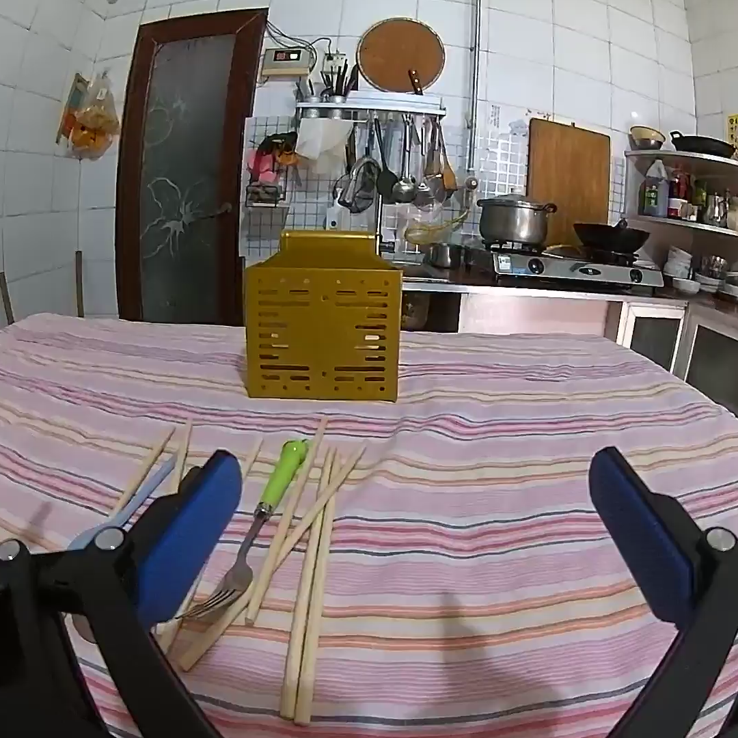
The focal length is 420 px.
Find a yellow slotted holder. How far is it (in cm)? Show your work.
Location: (322, 302)
Edge pixels: (245, 313), (401, 317)
Apparent span = √((401 - 245)² + (317 - 313)²) = 156 px
Real span ≈ 15.2 cm
Distance from the camera = focal length × real span / apparent span = 420 × 15.2 / 156 = 40.9 cm
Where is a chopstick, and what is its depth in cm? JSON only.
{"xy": [299, 623], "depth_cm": 15.8}
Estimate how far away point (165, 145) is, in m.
1.51
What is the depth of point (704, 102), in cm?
168.7
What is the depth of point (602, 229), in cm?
145.8
